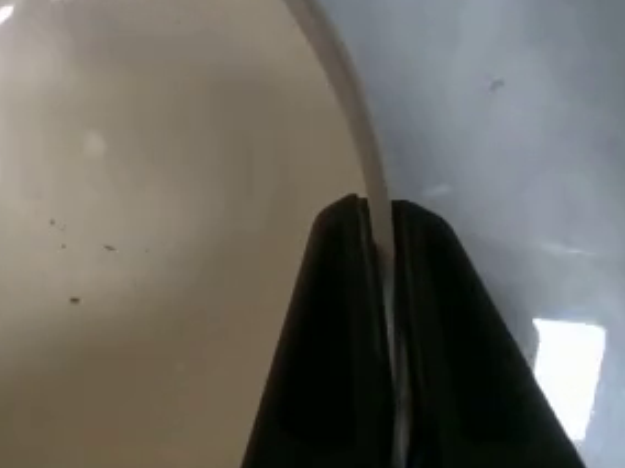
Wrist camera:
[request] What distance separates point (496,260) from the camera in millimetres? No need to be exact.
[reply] I'd estimate 570mm.
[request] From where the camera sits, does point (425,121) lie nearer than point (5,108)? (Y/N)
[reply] N
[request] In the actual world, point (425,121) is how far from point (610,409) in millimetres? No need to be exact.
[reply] I'd say 283mm.
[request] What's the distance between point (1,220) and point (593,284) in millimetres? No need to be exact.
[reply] Best guess: 486mm.
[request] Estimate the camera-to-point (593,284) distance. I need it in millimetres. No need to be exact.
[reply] Approximately 561mm.
